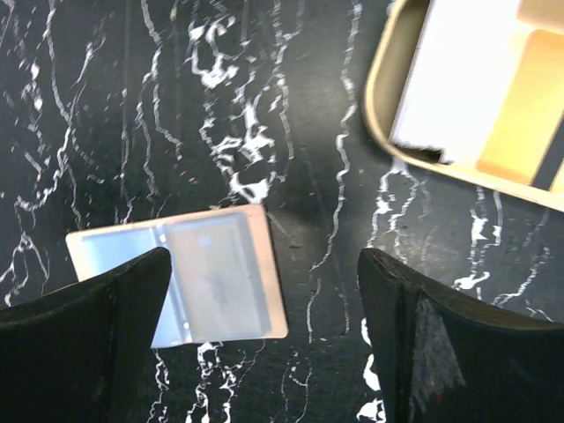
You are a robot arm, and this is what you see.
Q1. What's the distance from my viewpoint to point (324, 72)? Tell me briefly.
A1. The depth at point (324, 72) is 22 cm.

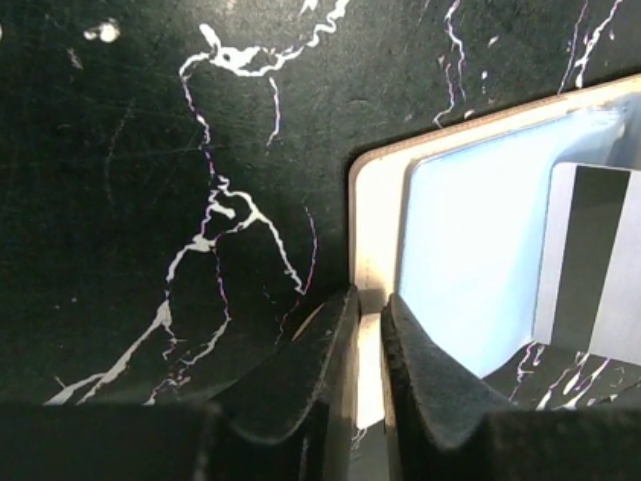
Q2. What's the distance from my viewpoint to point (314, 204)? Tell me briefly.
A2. The depth at point (314, 204) is 13 cm.

